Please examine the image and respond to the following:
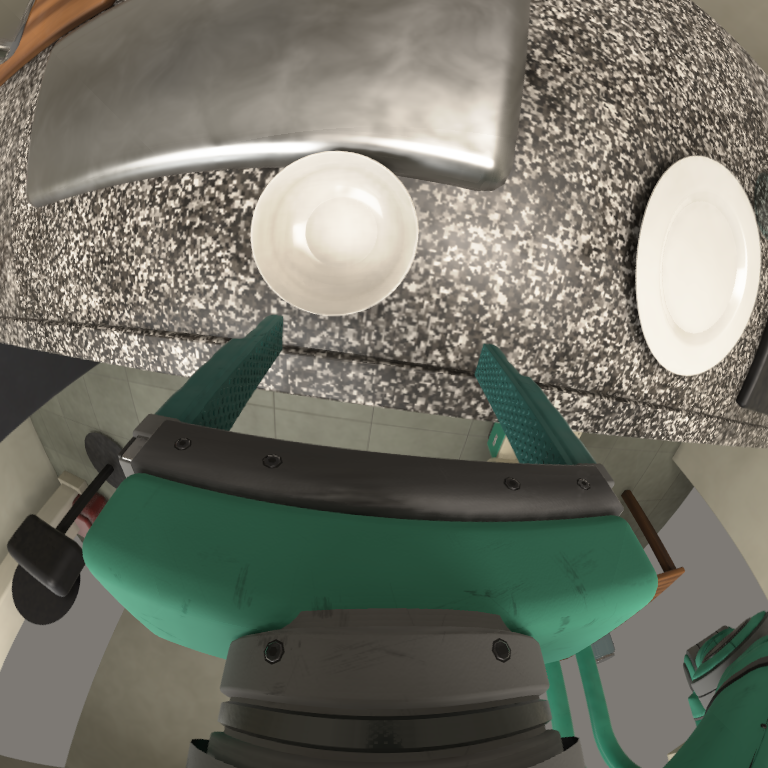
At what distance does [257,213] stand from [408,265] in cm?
11.6

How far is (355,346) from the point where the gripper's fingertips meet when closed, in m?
0.097

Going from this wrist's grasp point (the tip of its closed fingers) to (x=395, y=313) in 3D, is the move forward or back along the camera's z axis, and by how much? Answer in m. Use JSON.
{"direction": "forward", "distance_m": 0.077}

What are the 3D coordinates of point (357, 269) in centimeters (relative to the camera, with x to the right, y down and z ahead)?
(-2.2, -9.4, 25.7)

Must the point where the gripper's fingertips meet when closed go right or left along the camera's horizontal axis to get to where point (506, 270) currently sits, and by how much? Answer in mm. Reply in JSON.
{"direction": "right", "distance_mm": 108}

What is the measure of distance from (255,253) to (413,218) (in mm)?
115

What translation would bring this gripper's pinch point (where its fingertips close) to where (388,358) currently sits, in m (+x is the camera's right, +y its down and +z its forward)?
(0.005, 0.001, 0.097)

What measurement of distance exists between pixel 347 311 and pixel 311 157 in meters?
0.116

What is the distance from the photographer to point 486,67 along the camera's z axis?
0.160 metres

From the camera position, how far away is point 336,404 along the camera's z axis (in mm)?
1415

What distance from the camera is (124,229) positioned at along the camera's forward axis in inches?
9.48

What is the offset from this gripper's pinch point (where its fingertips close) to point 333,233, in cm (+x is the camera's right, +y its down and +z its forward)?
(-4.0, -9.8, 3.8)

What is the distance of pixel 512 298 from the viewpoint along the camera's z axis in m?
0.272

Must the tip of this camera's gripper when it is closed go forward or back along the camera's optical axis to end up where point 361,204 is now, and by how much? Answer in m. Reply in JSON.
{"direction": "forward", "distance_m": 0.027}

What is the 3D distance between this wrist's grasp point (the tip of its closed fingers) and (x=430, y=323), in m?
0.095

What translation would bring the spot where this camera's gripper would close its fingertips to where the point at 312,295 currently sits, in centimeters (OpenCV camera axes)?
(-5.5, -4.5, 4.1)

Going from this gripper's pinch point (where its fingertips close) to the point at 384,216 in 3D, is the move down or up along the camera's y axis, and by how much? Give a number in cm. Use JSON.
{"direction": "up", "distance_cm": 10.7}

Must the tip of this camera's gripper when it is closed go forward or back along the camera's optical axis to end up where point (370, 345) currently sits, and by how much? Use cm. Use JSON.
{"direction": "forward", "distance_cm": 9.2}

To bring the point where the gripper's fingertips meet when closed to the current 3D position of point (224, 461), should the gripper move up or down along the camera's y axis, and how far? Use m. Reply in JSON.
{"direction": "down", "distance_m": 0.042}

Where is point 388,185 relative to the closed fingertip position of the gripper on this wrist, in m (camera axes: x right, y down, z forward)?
(0.004, -0.118, -0.001)
